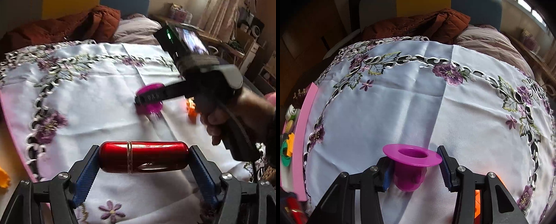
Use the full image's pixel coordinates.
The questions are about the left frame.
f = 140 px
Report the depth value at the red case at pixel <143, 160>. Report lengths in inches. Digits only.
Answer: 3.9
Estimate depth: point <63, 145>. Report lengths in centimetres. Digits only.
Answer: 17.7
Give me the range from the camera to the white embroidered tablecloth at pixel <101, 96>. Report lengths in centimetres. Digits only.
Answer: 26.2
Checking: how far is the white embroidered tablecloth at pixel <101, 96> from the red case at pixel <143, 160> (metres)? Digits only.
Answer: 0.189
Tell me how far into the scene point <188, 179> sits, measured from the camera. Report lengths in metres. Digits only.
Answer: 0.180
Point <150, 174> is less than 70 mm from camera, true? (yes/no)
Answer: no
